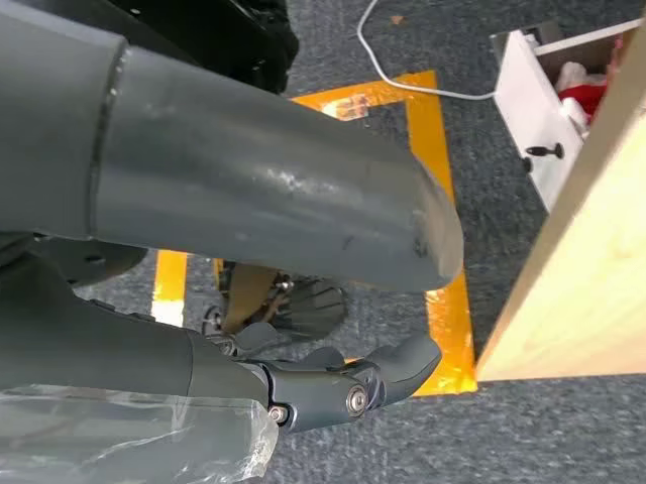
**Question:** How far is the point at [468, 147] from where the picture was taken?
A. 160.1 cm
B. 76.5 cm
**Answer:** B.

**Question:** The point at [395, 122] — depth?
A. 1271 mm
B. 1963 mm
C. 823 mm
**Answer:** C.

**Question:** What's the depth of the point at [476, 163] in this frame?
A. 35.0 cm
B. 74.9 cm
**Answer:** B.

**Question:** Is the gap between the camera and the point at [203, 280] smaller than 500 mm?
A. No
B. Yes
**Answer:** A.

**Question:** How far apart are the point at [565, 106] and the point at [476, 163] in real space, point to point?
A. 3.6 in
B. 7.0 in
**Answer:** B.

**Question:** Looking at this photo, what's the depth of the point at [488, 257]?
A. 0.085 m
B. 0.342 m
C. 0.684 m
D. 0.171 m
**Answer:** C.

